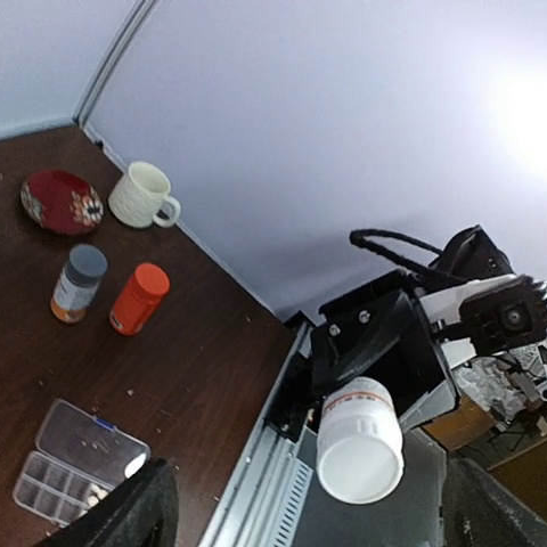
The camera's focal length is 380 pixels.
Q1. Determine how far the end effector tips are from the orange bottle @ [146, 287]. (in mm)
A1. 428

